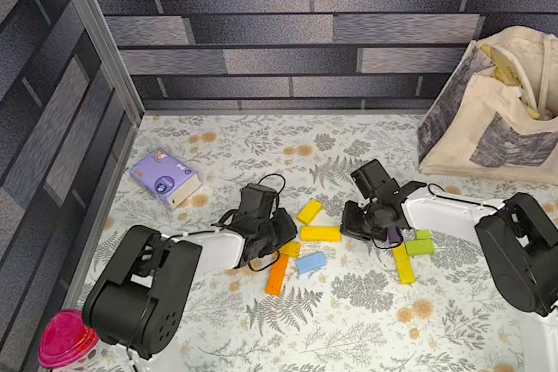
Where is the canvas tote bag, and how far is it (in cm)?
(509, 103), 88.9 cm
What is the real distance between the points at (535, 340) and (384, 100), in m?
0.782
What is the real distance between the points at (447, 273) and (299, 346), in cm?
34.5
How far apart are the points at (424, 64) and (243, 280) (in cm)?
70.8
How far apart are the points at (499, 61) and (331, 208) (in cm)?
50.7
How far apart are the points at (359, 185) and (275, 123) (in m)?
0.450
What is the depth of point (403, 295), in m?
0.907
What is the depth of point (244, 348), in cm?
83.8
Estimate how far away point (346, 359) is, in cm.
82.8
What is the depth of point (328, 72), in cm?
117.7
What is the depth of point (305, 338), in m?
0.852
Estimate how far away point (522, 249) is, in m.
0.547
